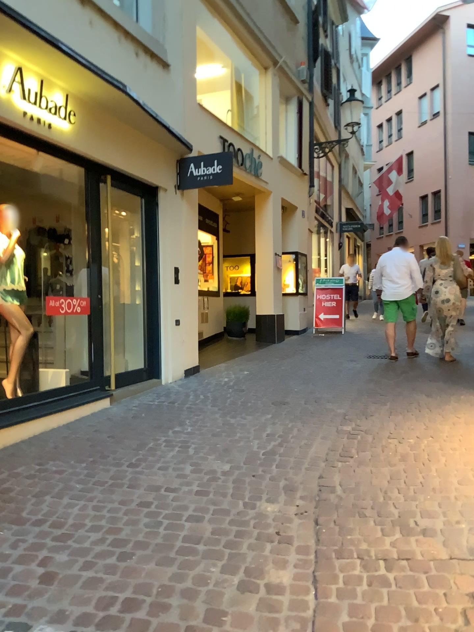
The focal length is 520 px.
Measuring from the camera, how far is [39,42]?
3705 mm

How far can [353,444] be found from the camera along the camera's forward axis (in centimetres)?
385

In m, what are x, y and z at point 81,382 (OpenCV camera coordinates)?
(-1.47, 0.70, 4.98)

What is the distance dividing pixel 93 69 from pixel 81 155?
2.53 feet

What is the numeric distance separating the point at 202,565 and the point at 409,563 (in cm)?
91

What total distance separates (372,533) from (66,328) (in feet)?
11.0

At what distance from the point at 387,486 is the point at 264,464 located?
826 mm

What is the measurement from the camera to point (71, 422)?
4.45m

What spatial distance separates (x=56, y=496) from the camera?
301 centimetres

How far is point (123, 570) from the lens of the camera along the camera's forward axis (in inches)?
90.0

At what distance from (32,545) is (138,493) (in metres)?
0.69

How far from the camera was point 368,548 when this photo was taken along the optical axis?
2.43 metres

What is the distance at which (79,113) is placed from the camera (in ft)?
14.9

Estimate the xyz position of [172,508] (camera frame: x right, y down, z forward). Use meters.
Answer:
(-0.34, 1.09, 2.86)

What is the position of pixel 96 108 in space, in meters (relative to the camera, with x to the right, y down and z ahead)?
(-1.28, -1.83, 4.79)

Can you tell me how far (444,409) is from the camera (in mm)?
4523

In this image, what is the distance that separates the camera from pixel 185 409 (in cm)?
492

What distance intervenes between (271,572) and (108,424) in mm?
2487
